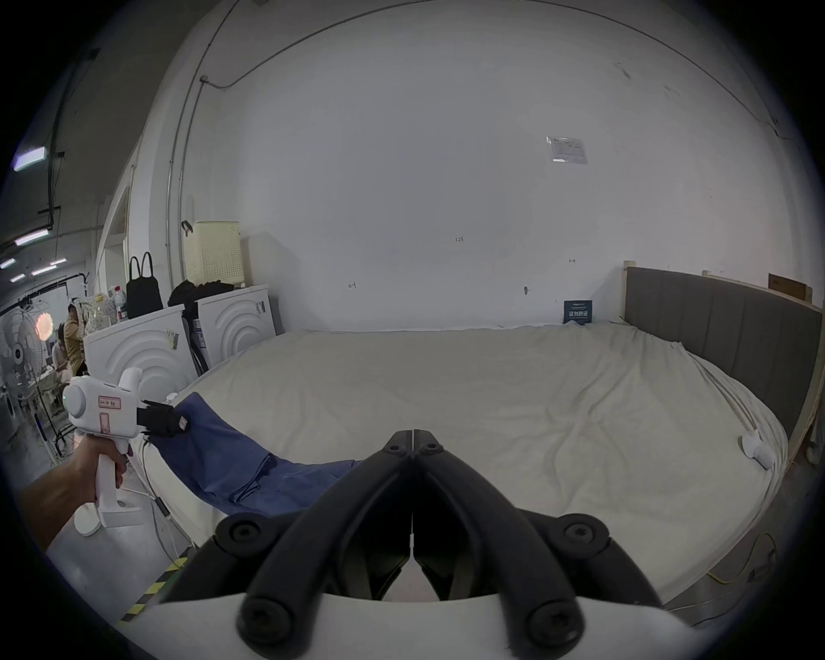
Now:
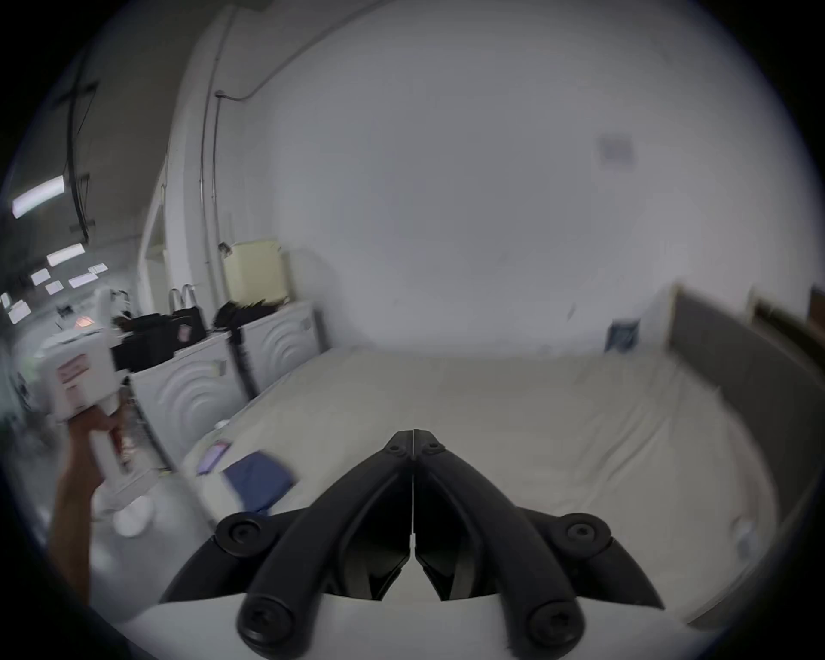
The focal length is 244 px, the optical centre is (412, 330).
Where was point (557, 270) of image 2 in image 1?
[511, 248]
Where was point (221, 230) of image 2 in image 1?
[184, 213]
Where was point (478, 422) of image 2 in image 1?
[440, 377]
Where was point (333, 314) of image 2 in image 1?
[289, 299]
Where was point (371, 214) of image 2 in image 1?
[333, 197]
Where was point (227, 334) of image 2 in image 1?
[183, 306]
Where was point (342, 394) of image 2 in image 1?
[297, 364]
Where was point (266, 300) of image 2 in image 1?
[222, 280]
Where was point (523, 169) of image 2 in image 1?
[480, 157]
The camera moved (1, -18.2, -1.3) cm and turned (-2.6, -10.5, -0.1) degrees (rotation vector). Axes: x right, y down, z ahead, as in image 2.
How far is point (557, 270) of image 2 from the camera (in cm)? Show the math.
Same point in image 1: (511, 248)
Lens distortion: too large to triangulate
Estimated depth: about 105.6 cm
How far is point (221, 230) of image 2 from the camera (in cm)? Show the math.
Same point in image 1: (184, 213)
Lens distortion: too large to triangulate
Estimated depth: about 163.3 cm
